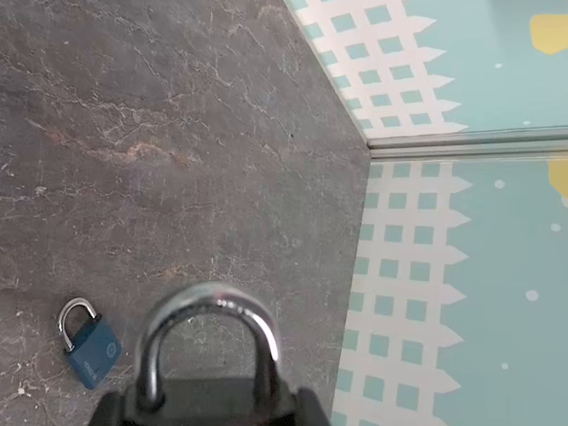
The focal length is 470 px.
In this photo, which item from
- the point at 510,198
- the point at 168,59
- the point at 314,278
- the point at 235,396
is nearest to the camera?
the point at 235,396

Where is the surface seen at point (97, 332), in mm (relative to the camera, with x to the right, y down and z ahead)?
(-141, 83, 344)

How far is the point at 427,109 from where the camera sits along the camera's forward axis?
0.834 m

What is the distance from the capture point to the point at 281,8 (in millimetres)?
604

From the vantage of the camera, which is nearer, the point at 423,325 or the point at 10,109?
the point at 10,109

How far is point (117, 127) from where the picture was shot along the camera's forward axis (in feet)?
1.207

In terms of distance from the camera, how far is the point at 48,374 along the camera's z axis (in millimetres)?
323

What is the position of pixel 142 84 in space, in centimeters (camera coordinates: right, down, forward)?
(-12.5, -10.7, 39.2)

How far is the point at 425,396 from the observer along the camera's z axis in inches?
30.08

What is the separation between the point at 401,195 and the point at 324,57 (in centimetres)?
28.7

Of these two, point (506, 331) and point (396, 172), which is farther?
point (396, 172)

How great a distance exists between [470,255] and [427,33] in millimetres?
335

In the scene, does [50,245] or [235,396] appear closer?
[235,396]

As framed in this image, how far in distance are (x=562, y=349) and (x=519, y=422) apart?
0.351 ft

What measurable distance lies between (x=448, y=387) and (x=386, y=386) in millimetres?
85

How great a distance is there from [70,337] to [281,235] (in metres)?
0.322

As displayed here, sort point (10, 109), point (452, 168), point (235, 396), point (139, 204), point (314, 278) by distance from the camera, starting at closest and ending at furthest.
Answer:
point (235, 396)
point (10, 109)
point (139, 204)
point (314, 278)
point (452, 168)

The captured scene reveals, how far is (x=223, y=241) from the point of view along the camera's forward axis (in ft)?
1.656

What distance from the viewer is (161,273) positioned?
422 millimetres

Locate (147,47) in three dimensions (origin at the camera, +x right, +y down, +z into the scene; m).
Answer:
(-0.122, -0.139, 0.394)

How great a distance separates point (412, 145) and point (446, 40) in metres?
0.245

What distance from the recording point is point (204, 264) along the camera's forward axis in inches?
18.84

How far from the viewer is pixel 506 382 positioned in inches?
28.79
